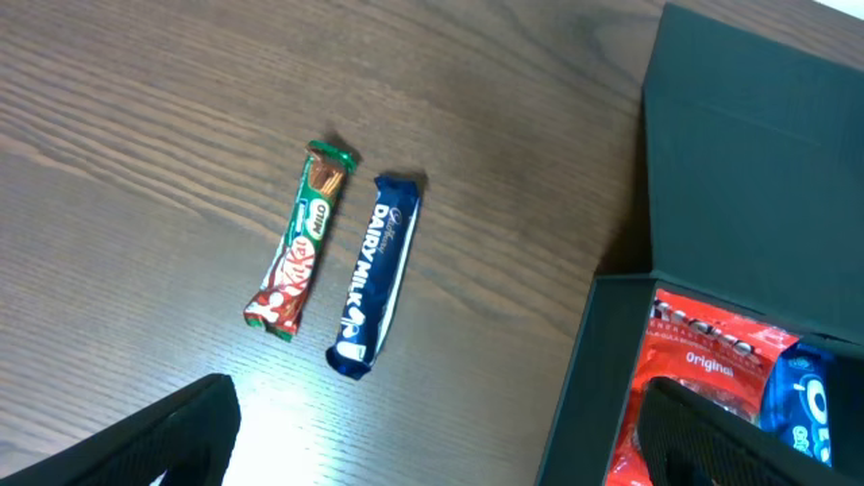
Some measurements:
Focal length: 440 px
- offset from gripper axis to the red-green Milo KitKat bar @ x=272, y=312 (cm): 11.1 left, 10.2 down
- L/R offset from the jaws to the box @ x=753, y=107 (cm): 26.6 right
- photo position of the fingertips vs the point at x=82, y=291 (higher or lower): lower
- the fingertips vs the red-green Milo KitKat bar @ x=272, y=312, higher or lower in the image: lower
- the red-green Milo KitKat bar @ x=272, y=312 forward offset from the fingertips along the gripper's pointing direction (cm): 17.7
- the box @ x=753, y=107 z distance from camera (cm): 36.3
